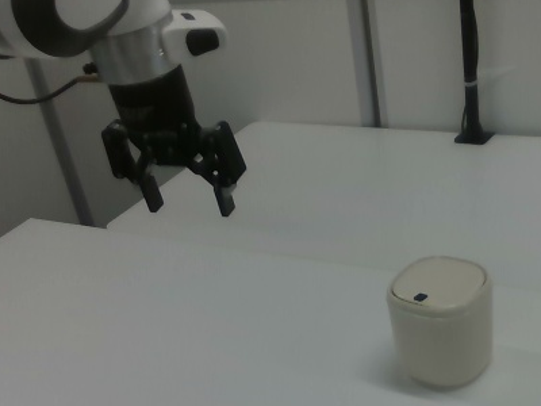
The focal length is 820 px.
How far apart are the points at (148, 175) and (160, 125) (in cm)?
11.0
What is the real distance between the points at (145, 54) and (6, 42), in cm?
12.8
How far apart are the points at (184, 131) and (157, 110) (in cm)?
4.0
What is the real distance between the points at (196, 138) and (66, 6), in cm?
20.3
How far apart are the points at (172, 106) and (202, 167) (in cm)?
7.2
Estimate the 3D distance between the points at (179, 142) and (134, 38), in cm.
12.2
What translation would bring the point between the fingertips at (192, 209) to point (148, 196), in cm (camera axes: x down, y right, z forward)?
-1.3, -4.8, -0.6
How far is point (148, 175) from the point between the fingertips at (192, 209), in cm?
6.1
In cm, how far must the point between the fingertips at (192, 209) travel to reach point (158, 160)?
7.1
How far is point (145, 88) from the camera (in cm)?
79.2
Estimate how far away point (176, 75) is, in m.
0.805
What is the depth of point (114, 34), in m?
0.748
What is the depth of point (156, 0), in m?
0.754
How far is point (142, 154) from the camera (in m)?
0.862
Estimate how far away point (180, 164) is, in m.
0.862
